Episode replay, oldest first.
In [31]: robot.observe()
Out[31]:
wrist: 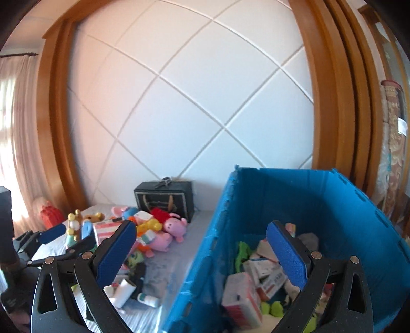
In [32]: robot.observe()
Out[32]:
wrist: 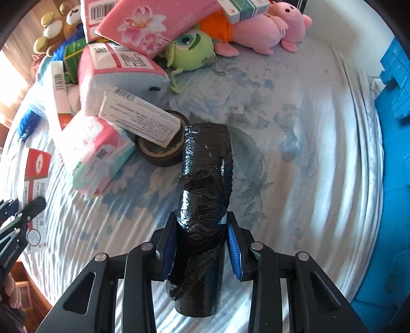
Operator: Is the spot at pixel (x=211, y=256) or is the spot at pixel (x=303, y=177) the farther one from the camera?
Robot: The farther one is the spot at pixel (x=303, y=177).
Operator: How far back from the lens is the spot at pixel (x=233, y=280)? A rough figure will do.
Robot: Estimated at 5 inches.
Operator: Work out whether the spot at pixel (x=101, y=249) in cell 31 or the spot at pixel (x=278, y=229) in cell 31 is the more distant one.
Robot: The spot at pixel (x=278, y=229) in cell 31 sits farther back.
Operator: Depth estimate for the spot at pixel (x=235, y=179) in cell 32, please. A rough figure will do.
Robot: Approximately 7 inches.
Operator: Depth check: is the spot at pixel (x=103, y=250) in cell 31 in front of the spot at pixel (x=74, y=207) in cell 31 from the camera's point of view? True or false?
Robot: True
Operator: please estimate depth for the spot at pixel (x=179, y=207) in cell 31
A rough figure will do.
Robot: I'd estimate 18 inches.
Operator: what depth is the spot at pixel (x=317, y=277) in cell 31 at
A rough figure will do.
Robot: Depth: 2 inches.
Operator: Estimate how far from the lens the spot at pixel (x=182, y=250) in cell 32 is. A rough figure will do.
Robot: Close to 4 inches.
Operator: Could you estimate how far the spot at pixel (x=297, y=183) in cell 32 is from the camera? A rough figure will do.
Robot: That's 6 inches.
